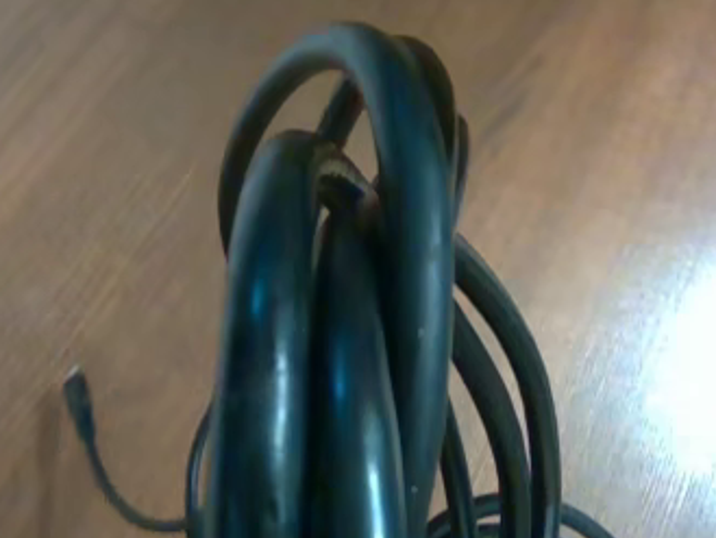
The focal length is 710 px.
In the depth comparison of the spot at pixel (675, 408) and the spot at pixel (653, 166), the closer one is the spot at pixel (675, 408).
The z-distance from the camera to the spot at pixel (545, 297) is 17.6 inches.
The spot at pixel (205, 190) is farther from the camera than the spot at pixel (438, 338) by 16.1 inches.
